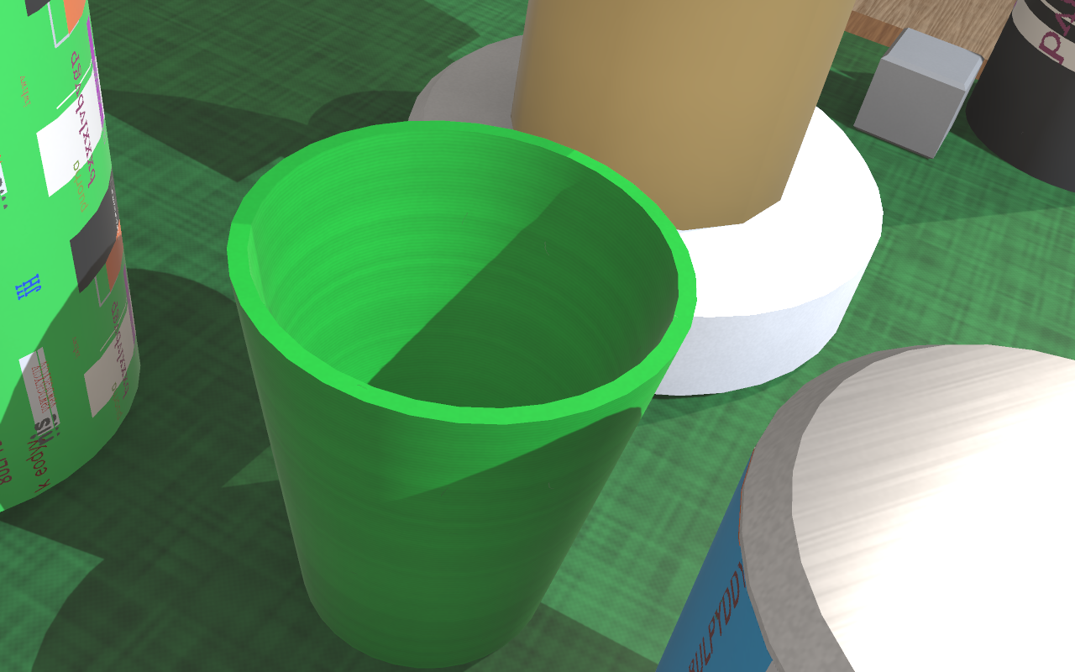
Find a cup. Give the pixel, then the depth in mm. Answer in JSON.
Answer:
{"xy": [456, 320], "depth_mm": 220}

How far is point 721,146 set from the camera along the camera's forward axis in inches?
9.94

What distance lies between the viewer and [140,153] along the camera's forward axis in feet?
1.032

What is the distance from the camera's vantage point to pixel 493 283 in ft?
0.702

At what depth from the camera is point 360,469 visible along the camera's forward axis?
0.158 meters

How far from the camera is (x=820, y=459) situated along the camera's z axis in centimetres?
11.4

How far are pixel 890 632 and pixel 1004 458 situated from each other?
0.099 feet

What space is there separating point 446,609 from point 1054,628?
111mm

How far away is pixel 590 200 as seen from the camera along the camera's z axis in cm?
19.5

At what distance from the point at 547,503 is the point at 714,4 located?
0.391ft

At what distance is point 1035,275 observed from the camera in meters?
0.339

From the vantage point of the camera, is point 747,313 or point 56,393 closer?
point 56,393

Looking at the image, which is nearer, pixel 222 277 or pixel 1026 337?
pixel 222 277

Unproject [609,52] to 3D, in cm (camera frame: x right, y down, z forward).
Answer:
(1.6, -6.4, 24.2)

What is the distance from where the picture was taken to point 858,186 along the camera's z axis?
29.5 cm

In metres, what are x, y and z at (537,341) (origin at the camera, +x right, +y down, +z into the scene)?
(0.000, 0.001, 0.216)

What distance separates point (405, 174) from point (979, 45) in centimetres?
242.2

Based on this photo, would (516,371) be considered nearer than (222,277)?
Yes
